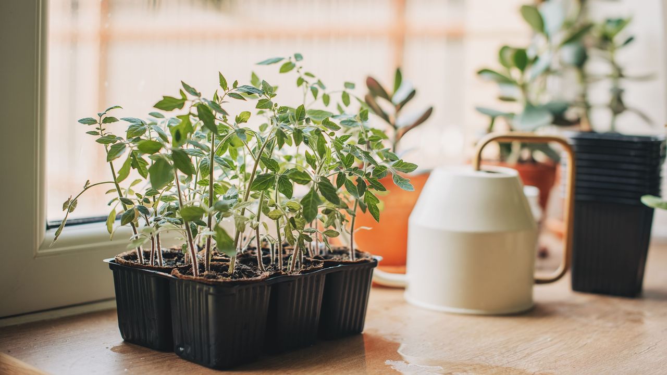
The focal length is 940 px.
- depth of the potted plant @ (257, 213): 61 cm.
- the white watering can or the black plastic pot @ (219, 320) farther away: The white watering can.
- sensor-to-black seedling tray distance: 61 cm.
- the terracotta pot @ (390, 223) camera depth: 81 cm.
- estimated depth of the spot at (605, 39): 109 cm.
